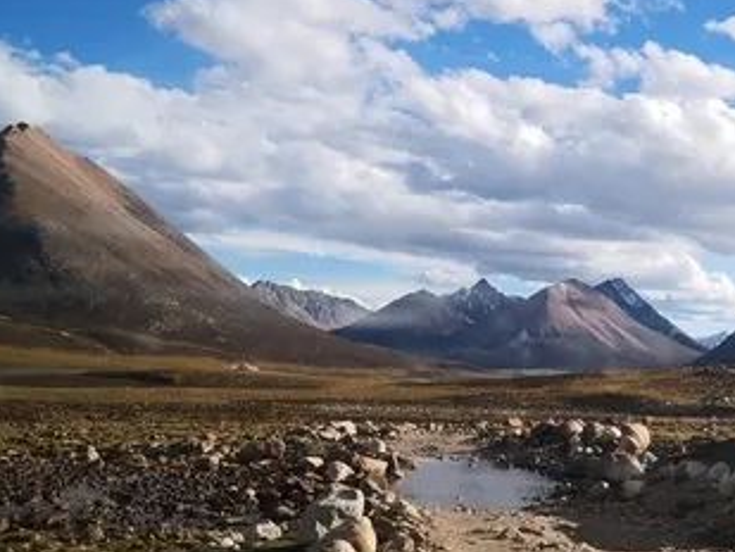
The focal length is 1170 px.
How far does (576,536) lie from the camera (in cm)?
2855

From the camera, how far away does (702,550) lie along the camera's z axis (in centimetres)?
2551

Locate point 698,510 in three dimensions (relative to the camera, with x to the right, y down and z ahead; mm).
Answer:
(9051, 6472, 31293)

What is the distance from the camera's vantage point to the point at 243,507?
33.1 meters

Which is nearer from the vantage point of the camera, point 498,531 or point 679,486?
point 498,531

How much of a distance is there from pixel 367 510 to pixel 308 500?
150 inches

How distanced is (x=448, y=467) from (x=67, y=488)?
16547mm

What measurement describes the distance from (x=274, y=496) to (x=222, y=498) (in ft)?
5.92

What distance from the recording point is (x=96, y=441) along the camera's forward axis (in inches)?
2228

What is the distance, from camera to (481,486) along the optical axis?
4183cm

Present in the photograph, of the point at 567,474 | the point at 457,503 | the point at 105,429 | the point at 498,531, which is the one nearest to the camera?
the point at 498,531

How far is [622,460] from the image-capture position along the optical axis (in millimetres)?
40615

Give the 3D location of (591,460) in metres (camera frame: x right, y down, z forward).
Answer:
(8.61, 7.14, 44.45)

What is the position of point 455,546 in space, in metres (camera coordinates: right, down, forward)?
(2.00, 6.04, 26.27)

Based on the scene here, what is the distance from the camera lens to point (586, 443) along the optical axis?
171 feet

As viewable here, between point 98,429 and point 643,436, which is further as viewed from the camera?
point 98,429

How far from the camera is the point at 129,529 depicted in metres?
29.8

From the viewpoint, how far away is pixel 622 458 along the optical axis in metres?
41.1

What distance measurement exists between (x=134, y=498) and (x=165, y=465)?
9.46m

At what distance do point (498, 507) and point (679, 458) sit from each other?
1129 cm

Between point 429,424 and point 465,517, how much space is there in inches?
1674

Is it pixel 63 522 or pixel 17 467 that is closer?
pixel 63 522

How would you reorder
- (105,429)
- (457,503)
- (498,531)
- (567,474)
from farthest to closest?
(105,429) > (567,474) > (457,503) > (498,531)
